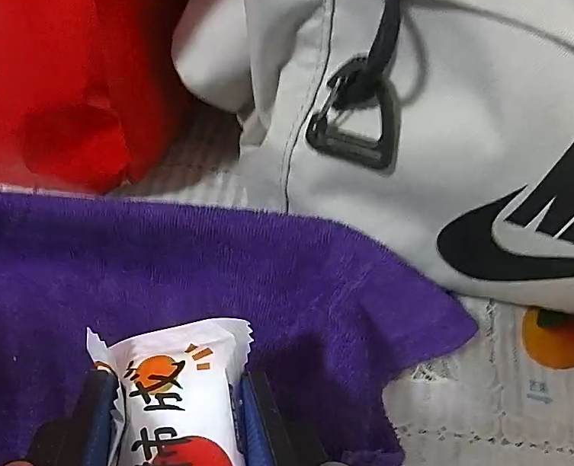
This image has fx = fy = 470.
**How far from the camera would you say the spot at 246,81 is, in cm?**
19.2 cm from the camera.

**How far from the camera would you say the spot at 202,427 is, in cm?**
9.8 cm from the camera.

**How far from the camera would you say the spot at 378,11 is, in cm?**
14.5 cm from the camera.

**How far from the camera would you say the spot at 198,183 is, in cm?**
24.4 cm from the camera.

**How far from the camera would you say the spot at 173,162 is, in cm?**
25.1 cm from the camera.

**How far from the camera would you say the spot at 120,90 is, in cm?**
18.5 cm from the camera.

